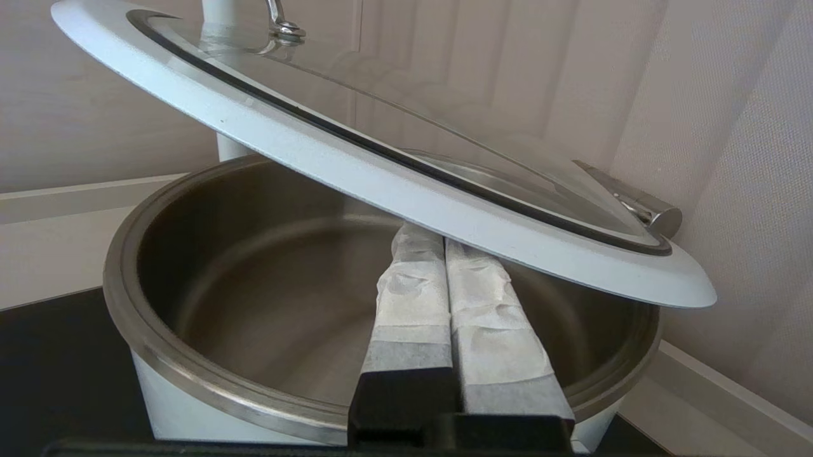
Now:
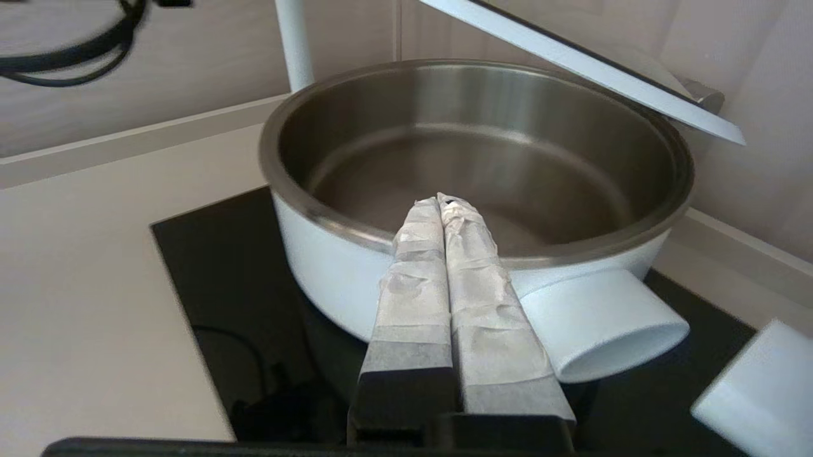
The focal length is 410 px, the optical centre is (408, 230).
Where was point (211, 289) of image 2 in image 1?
[25, 419]
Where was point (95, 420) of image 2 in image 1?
out of view
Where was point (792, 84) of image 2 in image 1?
[750, 207]
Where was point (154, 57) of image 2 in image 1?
[61, 115]
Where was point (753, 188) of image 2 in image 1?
[718, 316]
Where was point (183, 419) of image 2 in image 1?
out of view
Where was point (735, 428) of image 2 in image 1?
out of view
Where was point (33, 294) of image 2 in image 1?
out of view
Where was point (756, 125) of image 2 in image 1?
[716, 247]
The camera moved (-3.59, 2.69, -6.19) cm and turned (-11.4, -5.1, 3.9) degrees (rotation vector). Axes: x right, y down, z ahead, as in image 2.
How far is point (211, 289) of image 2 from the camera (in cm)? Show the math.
Match in image 1: (25, 419)
Lens distortion: small
With the camera's turn undone = (25, 419) rotated by (11.4, 5.1, -3.9) degrees = (120, 338)
Parallax in x = 120 − 211 = -91 px
Pixels from centre = 120 − 408 = -288 px
Depth = (focal length × move right − pixels from centre × move ahead) ÷ parallax = (410 × (-3.59) − (-288) × (-6.19)) ÷ (-91) = (-1471.9 − 1782.72) ÷ (-91) = -3254.62 ÷ (-91) = 35.8 cm
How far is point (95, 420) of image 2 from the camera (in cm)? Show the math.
Match in image 1: out of view, so can't triangulate
Estimated depth ≈ 26.5 cm
